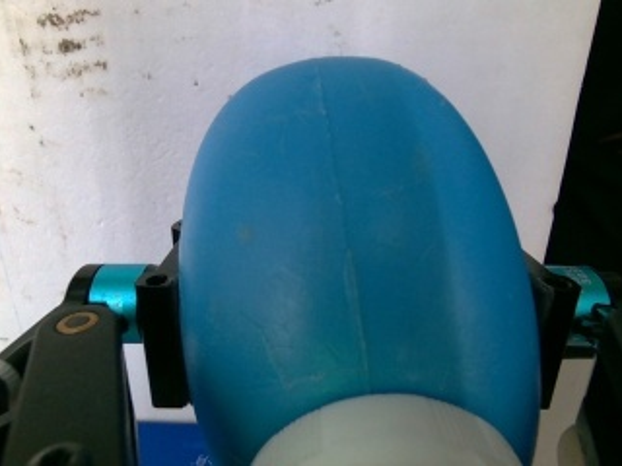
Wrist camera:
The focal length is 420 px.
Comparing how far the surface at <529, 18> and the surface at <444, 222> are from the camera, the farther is the surface at <529, 18>.
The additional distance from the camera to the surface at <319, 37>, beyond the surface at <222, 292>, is 0.123 metres.
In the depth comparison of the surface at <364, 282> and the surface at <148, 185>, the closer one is the surface at <364, 282>.
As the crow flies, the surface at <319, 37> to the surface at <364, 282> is 0.158 metres.
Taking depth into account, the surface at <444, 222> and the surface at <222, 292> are 0.037 metres apart.
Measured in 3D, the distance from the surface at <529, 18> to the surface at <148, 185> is 0.195 metres.
